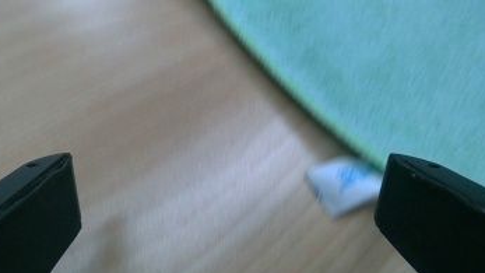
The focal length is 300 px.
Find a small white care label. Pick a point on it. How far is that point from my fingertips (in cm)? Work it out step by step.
Where the fingertips would meet: at (221, 155), depth ~ 10.8 cm
Small white care label: at (340, 184), depth ~ 12.2 cm
Forward = object depth - fingertip depth = 12.2 - 10.8 = 1.4 cm
Right of the fingertips ~ 4.9 cm
Down from the fingertips ~ 1.1 cm
Straight-line distance = sqrt(forward**2 + right**2 + down**2) = sqrt(1.4**2 + 4.9**2 + 1.1**2) = 5.2 cm
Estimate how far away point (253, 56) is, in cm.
14.9
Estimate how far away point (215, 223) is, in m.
0.115
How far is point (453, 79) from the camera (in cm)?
14.7
